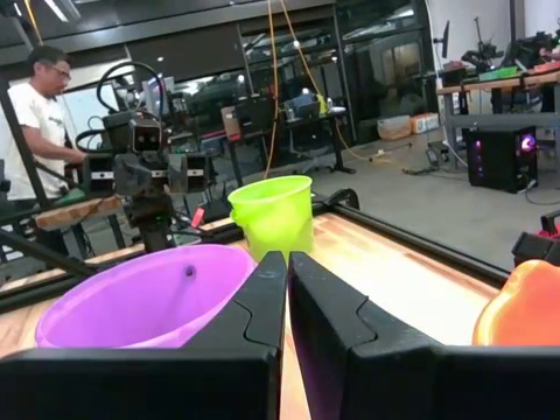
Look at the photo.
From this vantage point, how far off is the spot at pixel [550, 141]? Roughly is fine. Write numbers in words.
Ten feet.

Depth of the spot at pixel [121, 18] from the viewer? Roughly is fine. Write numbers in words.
Twelve feet.

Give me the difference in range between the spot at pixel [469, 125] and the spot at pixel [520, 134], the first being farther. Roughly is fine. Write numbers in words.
Two feet.

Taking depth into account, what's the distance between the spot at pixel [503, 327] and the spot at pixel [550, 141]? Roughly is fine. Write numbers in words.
Twelve feet.

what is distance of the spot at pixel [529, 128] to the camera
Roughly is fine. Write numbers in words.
Ten feet.

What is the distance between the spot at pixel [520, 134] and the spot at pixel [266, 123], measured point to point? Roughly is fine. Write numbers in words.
Eight feet.

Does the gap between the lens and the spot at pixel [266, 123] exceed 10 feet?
Yes.

